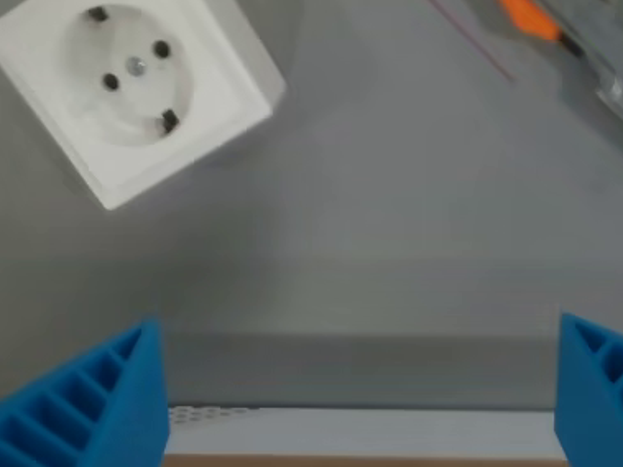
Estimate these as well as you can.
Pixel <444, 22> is 0.0cm above the table.
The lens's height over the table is 34.0cm.
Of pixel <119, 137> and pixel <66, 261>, pixel <119, 137> is higher.
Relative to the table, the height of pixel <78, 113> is 4.6cm.
